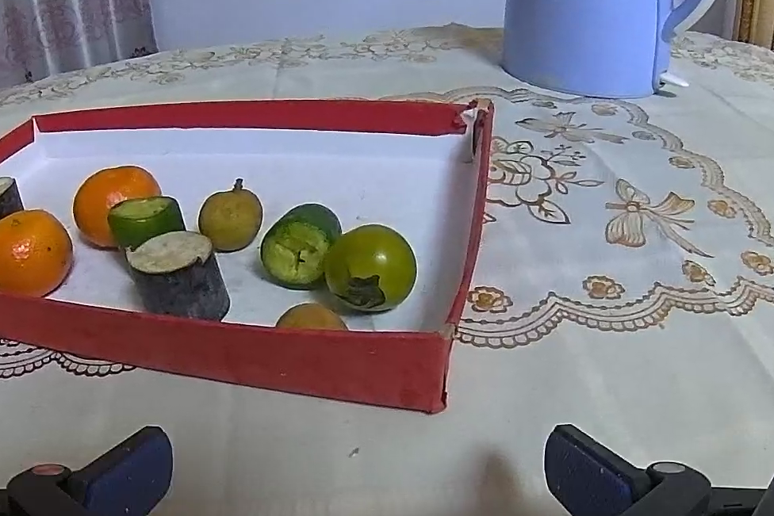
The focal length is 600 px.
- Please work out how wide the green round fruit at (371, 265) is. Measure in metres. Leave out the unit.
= 0.033
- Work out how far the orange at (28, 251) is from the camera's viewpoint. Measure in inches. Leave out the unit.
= 9.2
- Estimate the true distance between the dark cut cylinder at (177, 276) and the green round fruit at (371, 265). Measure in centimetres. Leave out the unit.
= 7.1
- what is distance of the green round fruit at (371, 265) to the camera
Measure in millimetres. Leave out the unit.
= 215
